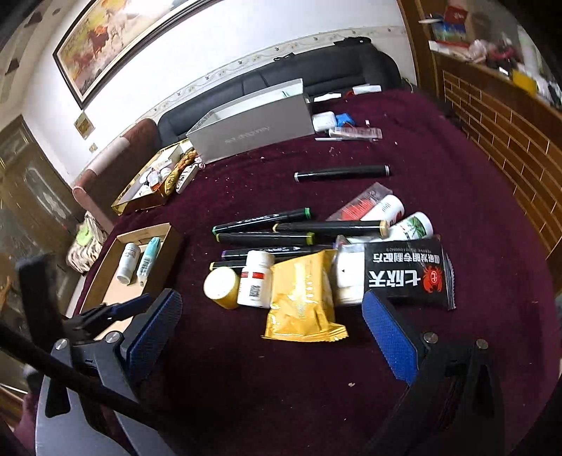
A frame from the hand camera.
**camera to the surface at (x=313, y=282) distance pls
Options: 107mm | 163mm**
163mm

**Is it the surface at (x=317, y=88) or the surface at (x=233, y=174) that's closer to the camera?
Options: the surface at (x=317, y=88) | the surface at (x=233, y=174)**
the surface at (x=233, y=174)

**camera to the surface at (x=135, y=70) distance pls
Options: 1752mm | 3745mm | 2562mm | 1199mm**
1199mm

**Estimate the distance between the camera and the surface at (x=281, y=64).
Options: 1121mm | 737mm**
1121mm

**Which is closer to the camera if you compare the surface at (x=98, y=208) and the surface at (x=340, y=284)?
Options: the surface at (x=98, y=208) | the surface at (x=340, y=284)**
the surface at (x=340, y=284)

**what is distance between the surface at (x=135, y=70) and the surface at (x=281, y=64)
Options: 652mm | 4780mm | 1266mm | 2461mm**
1266mm

